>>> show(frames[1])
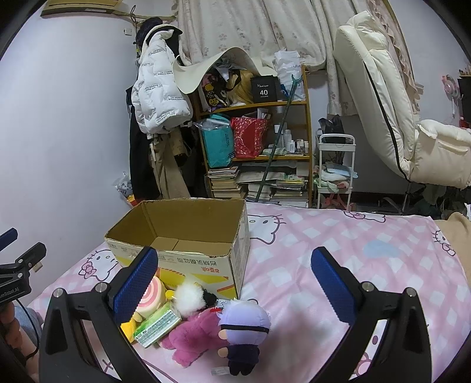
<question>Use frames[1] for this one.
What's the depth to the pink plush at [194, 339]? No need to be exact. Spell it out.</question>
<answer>Seven inches</answer>
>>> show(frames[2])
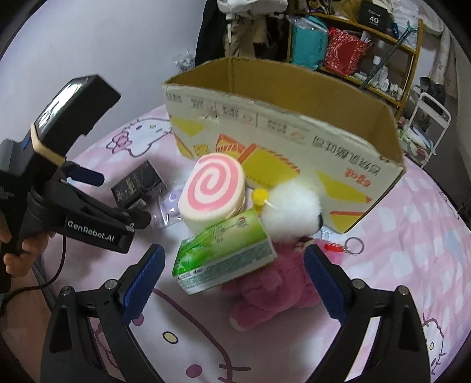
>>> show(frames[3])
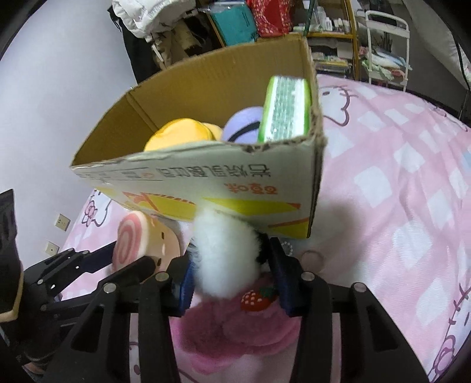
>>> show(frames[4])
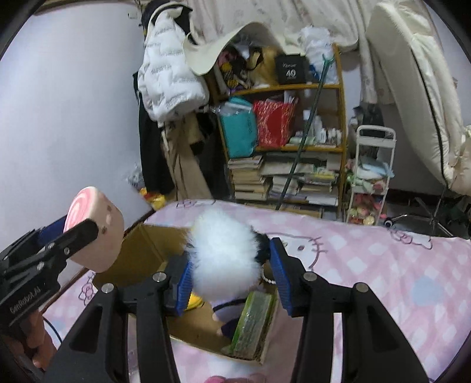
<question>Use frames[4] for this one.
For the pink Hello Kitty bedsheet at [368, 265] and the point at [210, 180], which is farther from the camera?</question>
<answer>The point at [210, 180]</answer>
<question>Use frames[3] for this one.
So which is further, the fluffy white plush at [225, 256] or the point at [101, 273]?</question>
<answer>The point at [101, 273]</answer>
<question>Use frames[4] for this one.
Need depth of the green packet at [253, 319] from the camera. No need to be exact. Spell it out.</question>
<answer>Six inches</answer>
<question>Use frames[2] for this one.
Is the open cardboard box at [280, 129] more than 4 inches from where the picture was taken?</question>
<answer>Yes</answer>
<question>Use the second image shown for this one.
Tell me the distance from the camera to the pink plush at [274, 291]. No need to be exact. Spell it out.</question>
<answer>Five inches</answer>
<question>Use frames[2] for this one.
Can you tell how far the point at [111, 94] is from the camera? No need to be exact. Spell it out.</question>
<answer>Three inches</answer>
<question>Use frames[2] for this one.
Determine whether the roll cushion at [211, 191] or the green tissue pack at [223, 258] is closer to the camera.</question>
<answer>The green tissue pack</answer>
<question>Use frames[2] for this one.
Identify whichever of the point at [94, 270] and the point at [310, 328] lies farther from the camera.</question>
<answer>The point at [94, 270]</answer>
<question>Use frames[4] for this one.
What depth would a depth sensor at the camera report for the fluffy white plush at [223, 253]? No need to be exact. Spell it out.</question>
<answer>Three inches</answer>
